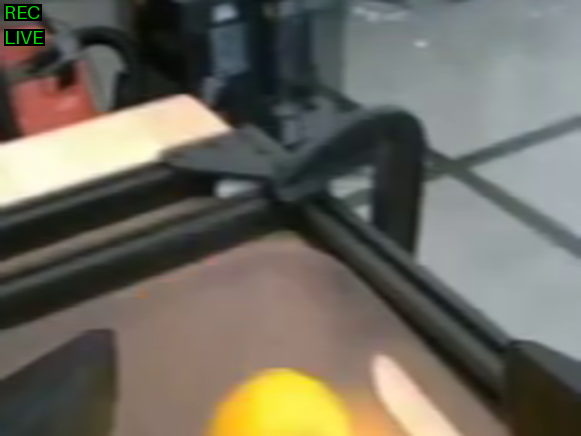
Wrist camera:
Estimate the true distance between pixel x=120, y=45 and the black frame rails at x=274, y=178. 167 centimeters
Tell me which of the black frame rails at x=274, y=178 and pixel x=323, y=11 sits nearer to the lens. The black frame rails at x=274, y=178
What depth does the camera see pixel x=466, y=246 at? 174 centimeters
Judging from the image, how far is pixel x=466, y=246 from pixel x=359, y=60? 119 centimeters
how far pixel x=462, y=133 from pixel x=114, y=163 191 centimeters
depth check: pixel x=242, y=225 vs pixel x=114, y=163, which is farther Pixel x=114, y=163
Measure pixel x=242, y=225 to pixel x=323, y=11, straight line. 174 centimeters
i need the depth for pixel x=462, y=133 222 centimeters
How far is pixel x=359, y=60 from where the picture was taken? 271 centimeters
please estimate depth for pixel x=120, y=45 190 centimeters
